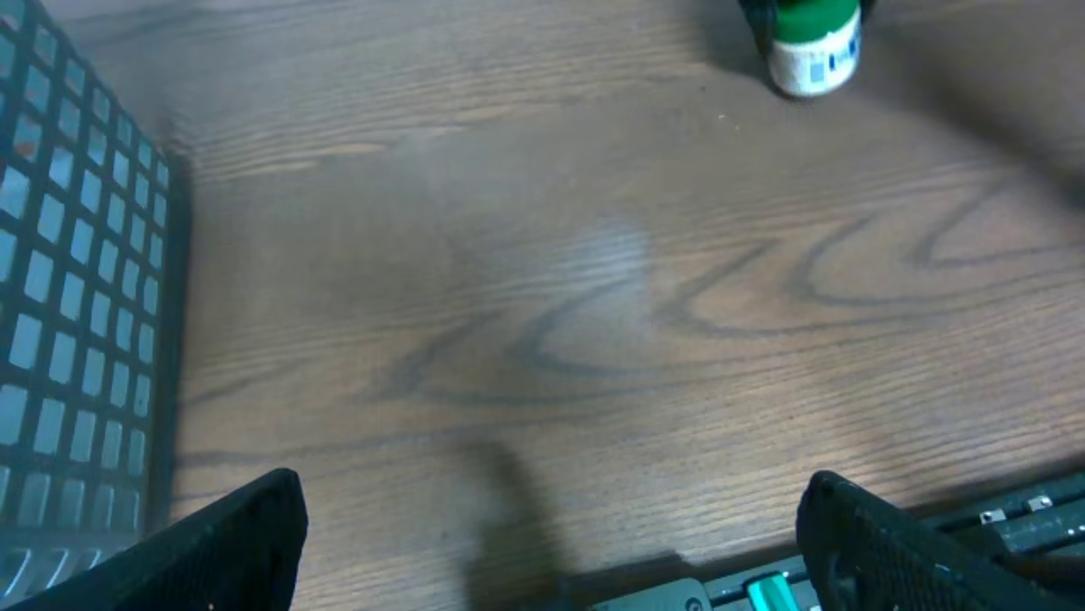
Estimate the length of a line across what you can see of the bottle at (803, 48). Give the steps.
Actual span ~ 7.2 cm
Edge pixels: (770, 48), (858, 48)
Span in pixels = 858 - 770 = 88 px
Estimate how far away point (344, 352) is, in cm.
40.4
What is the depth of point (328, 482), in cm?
36.7
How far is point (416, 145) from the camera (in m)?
0.479
